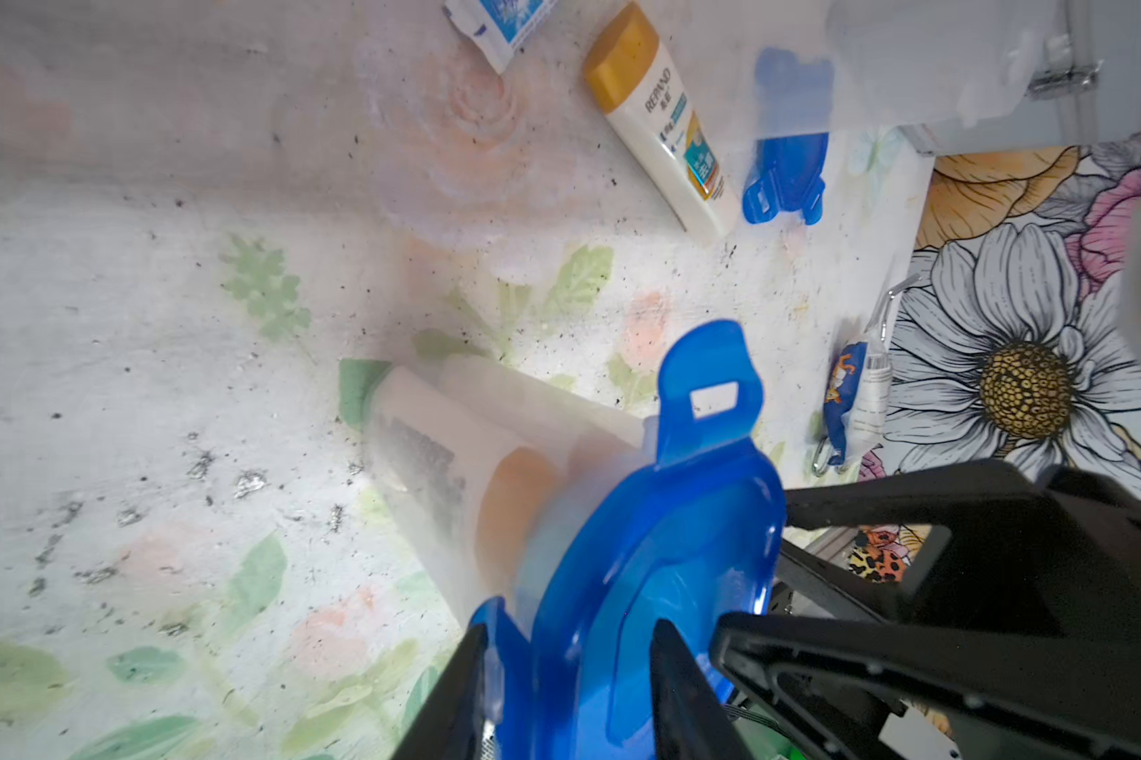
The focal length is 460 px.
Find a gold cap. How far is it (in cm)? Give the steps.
Pixel: (622, 55)
Edges: (598, 38), (643, 77)
Apparent span = √((643 − 598)² + (77 − 38)²) = 60 px
True span ≈ 2.7 cm
Depth = focal length × true span ÷ apparent span = 460 × 2.7 ÷ 60 = 20.7 cm
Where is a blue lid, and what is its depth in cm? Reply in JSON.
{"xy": [672, 553], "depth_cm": 9.5}
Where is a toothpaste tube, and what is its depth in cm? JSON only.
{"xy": [496, 35], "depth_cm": 18.1}
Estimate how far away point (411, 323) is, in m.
0.195
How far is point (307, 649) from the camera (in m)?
0.202
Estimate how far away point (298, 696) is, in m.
0.205
